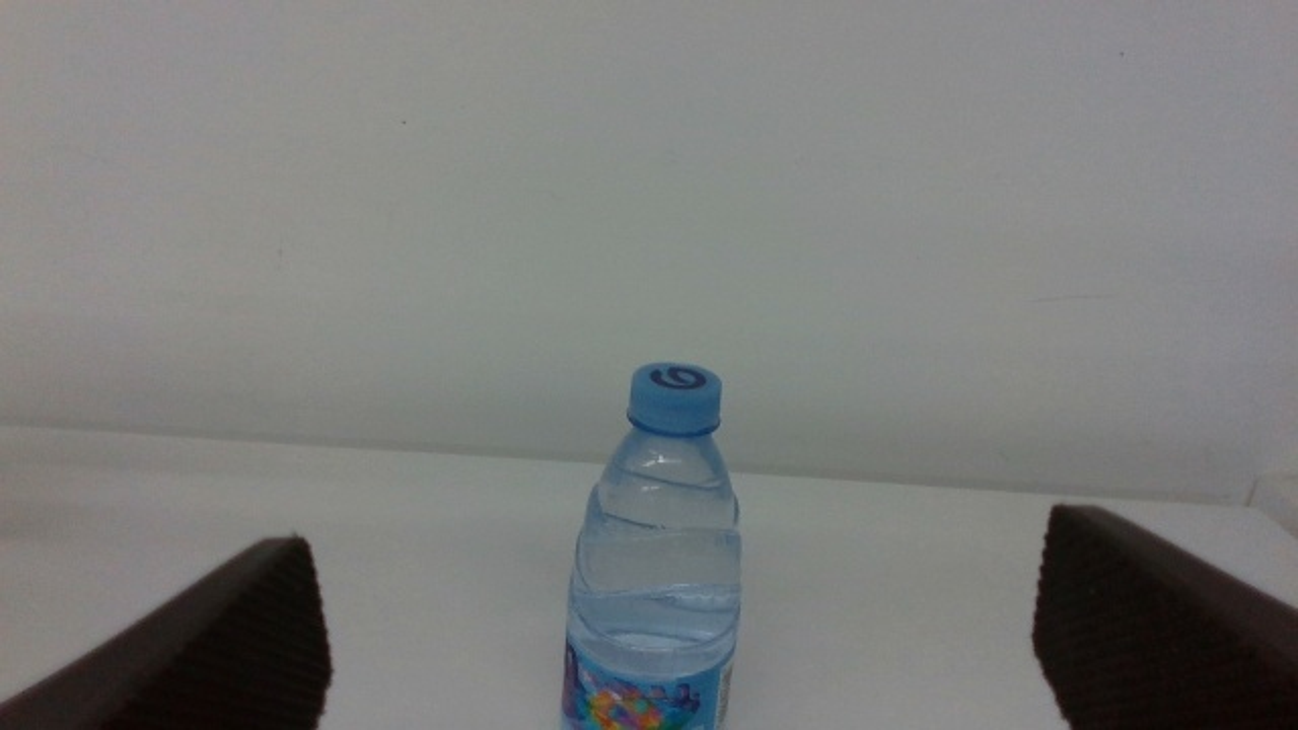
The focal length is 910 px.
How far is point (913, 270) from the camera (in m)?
0.626
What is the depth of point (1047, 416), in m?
0.666
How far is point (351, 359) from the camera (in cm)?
64.5
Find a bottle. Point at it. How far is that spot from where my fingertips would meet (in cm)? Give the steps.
Where the fingertips would meet: at (691, 616), depth ≈ 11.9 cm
Bottle: at (656, 564), depth ≈ 34.7 cm
Forward = object depth - fingertip depth = 34.7 - 11.9 = 22.8 cm
Right of the fingertips ≈ 0.1 cm
Down from the fingertips ≈ 4.2 cm
Total distance = √(forward² + right² + down²) = √(22.8² + 0.1² + 4.2²) = 23.2 cm
